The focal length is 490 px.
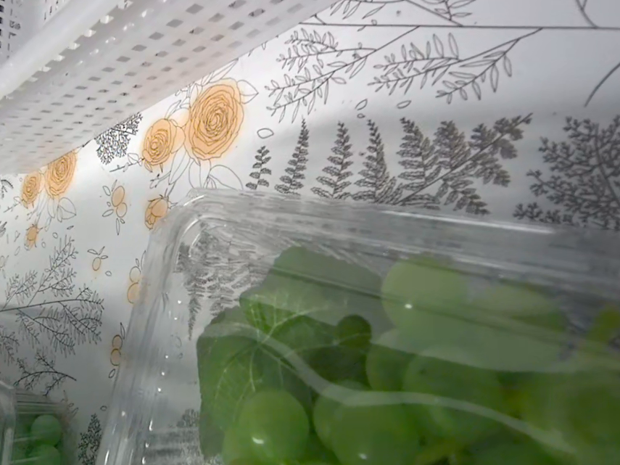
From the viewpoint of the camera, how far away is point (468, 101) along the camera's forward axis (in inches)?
7.70

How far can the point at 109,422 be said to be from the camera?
0.244m

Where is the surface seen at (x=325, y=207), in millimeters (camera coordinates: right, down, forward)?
(4, -10, 213)

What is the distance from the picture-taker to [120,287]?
268 millimetres

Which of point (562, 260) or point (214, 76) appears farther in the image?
point (214, 76)

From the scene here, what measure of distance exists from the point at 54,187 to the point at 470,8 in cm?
26.9

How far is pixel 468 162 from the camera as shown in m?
0.192

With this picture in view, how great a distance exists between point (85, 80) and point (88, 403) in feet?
0.571

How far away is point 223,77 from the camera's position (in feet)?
0.840

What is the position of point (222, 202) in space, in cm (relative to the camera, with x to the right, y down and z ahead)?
(-4.3, -1.4, 23.9)

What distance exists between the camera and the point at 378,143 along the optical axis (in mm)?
209

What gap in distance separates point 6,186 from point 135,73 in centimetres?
22.3

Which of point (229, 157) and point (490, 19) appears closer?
point (490, 19)

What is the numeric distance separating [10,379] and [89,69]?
0.238 m

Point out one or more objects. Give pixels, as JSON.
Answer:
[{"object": "clear container", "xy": [143, 348]}]

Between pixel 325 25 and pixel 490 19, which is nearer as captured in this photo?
pixel 490 19

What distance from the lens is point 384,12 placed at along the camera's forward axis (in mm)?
217

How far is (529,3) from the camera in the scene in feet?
0.631
